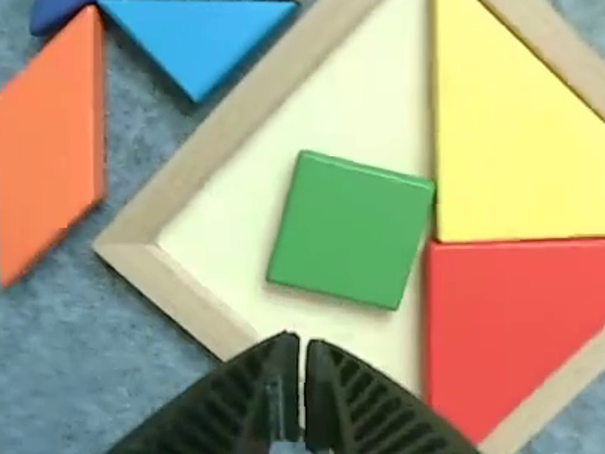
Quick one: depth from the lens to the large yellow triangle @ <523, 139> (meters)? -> 0.162m
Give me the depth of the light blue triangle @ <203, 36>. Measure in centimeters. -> 16.5cm
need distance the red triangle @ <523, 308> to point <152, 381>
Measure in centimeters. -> 10.2cm
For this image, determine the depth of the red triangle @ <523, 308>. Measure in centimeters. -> 16.9cm
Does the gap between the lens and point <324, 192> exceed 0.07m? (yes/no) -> Yes
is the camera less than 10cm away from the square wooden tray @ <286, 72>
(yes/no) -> No
